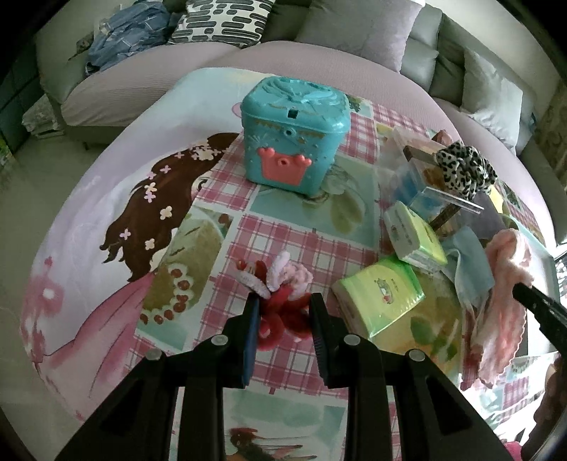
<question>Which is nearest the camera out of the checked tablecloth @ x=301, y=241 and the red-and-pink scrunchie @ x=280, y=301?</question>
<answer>The red-and-pink scrunchie, by the look of it.</answer>
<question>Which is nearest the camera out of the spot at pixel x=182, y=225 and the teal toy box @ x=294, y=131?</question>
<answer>The teal toy box @ x=294, y=131, by the look of it.</answer>
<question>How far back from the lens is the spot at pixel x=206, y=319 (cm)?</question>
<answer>It's about 13.9cm away.</answer>
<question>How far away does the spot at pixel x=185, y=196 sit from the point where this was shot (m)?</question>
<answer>The spot at pixel x=185, y=196 sits about 0.182m away.</answer>
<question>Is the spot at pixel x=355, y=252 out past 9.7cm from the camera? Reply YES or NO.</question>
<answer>YES</answer>
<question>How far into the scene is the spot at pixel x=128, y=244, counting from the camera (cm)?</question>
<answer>Estimated at 15.3cm.</answer>
